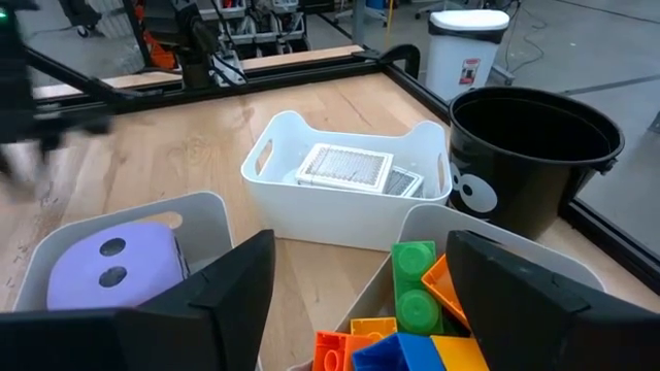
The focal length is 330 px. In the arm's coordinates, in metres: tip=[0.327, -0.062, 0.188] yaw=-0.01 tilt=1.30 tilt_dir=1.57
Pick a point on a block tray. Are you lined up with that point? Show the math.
Block tray: at (441, 223)
Where the gripper would land if it went straight down: below the image
Gap right in the image ≈ 0.075 m
Gap up in the image ≈ 0.127 m
Image right, in the arm's axes = (cos(yaw), sin(yaw)) = (cos(-0.01), sin(-0.01)) = (1.000, -0.010)
Image up, in the arm's axes = (-sin(yaw), cos(yaw)) = (0.010, 1.000)
Move = gap right · image right + gap up · image up = 0.075 · (1.000, -0.010) + 0.127 · (0.010, 1.000) = (0.076, 0.126) m
Goal = tip + move = (0.327, -0.062) + (0.076, 0.126) = (0.403, 0.064) m
Length of the move = √(0.076² + 0.126²) = 0.147 m
Lined up (within 0.02 m)? 0.147 ≥ 0.02, so no
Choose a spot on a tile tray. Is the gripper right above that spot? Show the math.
Tile tray: at (345, 210)
Where the gripper would land if it went straight down: below the image
Gap right in the image ≈ -0.004 m
Gap up in the image ≈ 0.154 m
Image right, in the arm's axes = (cos(yaw), sin(yaw)) = (cos(-0.01), sin(-0.01)) = (1.000, -0.010)
Image up, in the arm's axes = (-sin(yaw), cos(yaw)) = (0.010, 1.000)
Move = gap right · image right + gap up · image up = -0.004 · (1.000, -0.010) + 0.154 · (0.010, 1.000) = (-0.002, 0.154) m
Goal = tip + move = (0.327, -0.062) + (-0.002, 0.154) = (0.325, 0.092) m
Length of the move = √((-0.002)² + 0.154²) = 0.154 m
Lined up (within 0.02 m)? 0.154 ≥ 0.02, so no
